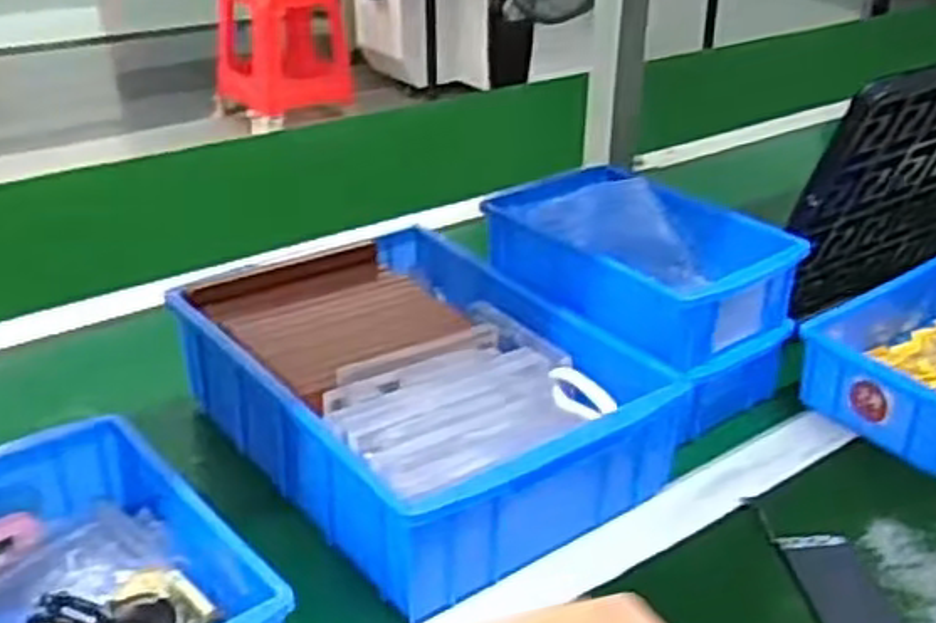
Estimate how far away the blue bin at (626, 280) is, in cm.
73.9
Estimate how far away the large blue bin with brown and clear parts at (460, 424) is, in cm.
68.3
